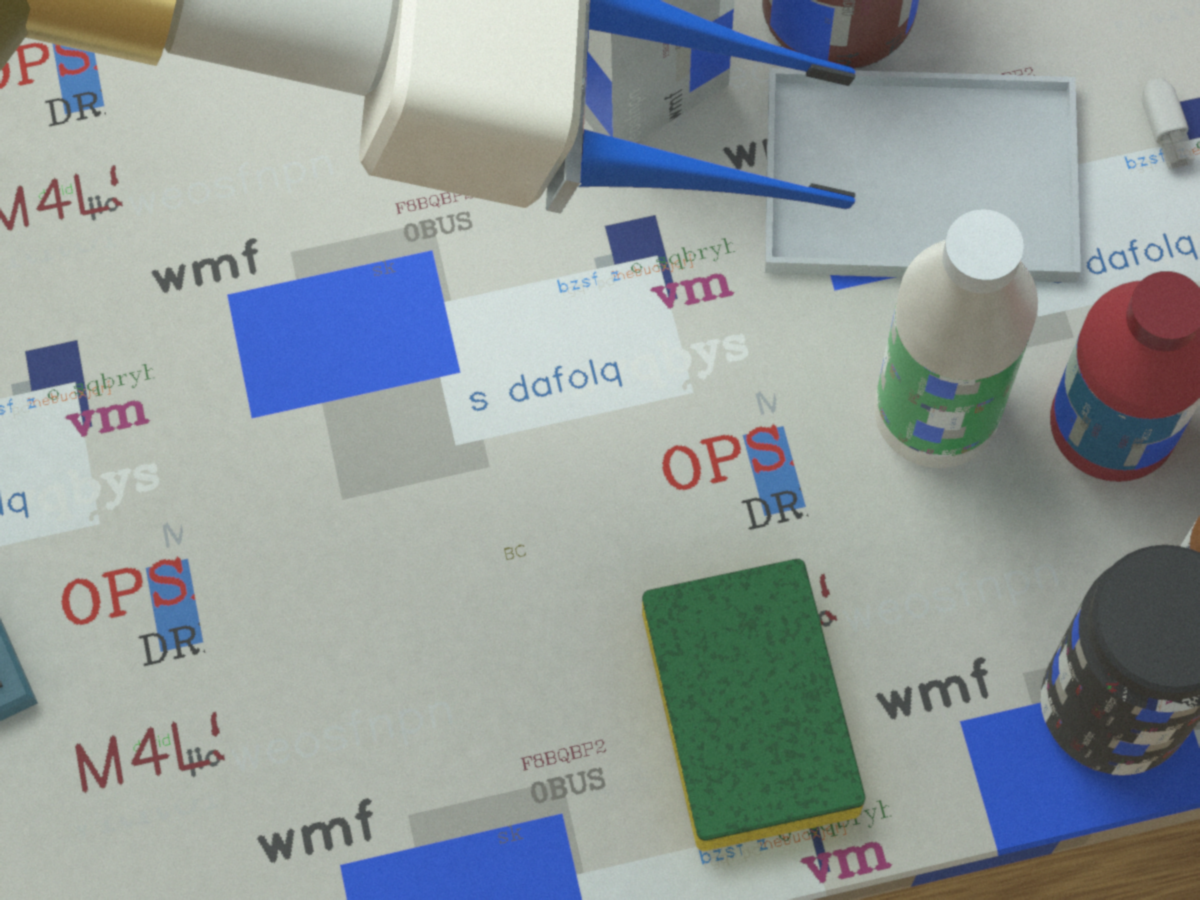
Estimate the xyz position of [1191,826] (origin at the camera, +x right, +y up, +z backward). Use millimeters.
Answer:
(461, -293, -2013)

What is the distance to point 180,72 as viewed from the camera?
48.39 inches

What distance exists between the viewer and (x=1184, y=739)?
107.4cm

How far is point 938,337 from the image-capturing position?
103.5 centimetres

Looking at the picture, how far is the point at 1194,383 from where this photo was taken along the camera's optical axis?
1.063 metres

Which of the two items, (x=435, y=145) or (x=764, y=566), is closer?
(x=435, y=145)

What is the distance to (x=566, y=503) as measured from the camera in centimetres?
114.9

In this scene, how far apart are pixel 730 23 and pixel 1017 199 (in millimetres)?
157

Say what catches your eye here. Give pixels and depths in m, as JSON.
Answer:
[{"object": "jar", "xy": [1129, 664], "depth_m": 0.986}, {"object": "bottle", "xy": [956, 342], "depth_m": 1.033}]

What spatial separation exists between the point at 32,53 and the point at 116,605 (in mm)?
282

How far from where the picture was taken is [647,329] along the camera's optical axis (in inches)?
46.38

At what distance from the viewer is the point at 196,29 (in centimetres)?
84.4

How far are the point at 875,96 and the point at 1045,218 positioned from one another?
9.9 cm

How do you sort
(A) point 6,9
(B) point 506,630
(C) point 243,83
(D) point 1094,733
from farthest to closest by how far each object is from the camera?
(C) point 243,83 > (B) point 506,630 > (D) point 1094,733 > (A) point 6,9

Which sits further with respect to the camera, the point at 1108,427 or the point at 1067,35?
the point at 1067,35

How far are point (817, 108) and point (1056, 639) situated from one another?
277 millimetres

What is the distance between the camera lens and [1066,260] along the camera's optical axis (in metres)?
1.184

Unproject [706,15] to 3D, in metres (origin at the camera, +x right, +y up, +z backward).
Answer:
(0.047, 0.193, -1.145)
